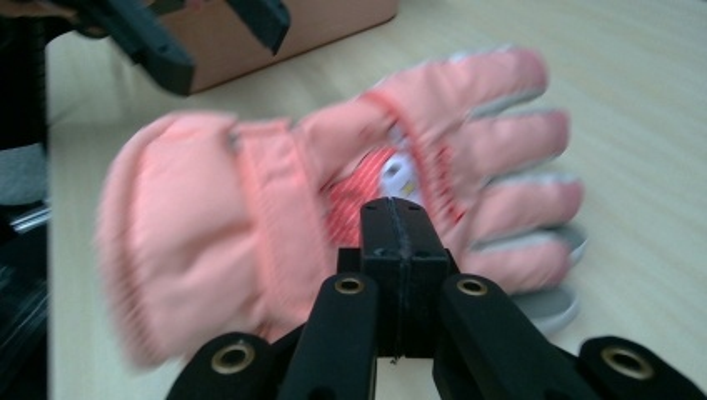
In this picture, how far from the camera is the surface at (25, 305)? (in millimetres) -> 257 millimetres
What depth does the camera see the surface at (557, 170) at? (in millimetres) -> 240 millimetres
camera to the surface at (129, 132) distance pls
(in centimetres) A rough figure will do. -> 31 centimetres
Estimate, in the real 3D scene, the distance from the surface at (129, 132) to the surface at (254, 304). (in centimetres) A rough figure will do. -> 26 centimetres
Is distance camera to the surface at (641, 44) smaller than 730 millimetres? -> yes
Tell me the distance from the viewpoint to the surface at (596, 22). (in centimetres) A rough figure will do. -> 35 centimetres
